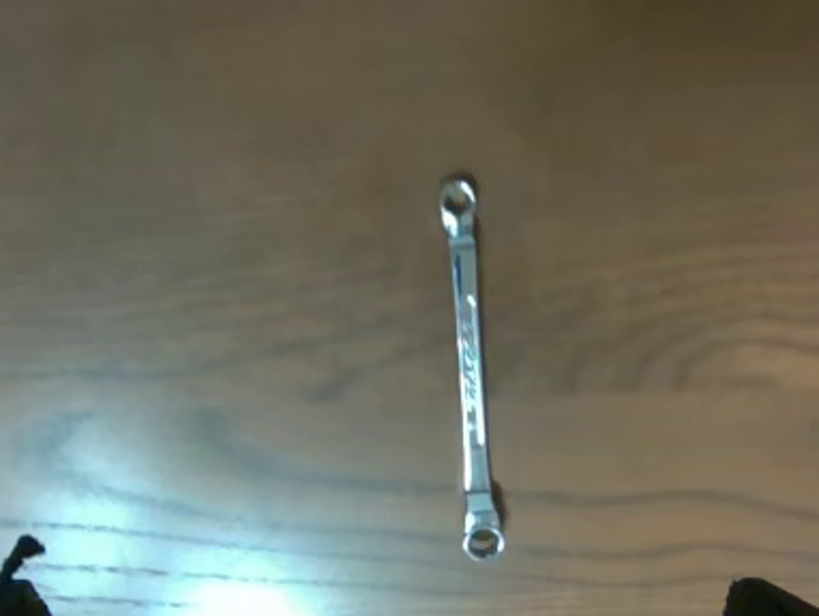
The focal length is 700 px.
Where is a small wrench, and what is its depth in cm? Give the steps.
Location: (483, 537)
Opposite edges: (458, 176), (484, 560)
Span in the image = √((484 − 458)² + (560 − 176)²) = 385 px
Real span ≈ 16.8 cm
Depth = focal length × real span ÷ span in the image = 700 × 16.8 ÷ 385 = 30.5 cm
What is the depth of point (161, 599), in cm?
32.6
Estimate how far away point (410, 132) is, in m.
0.291
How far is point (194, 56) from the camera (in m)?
0.284
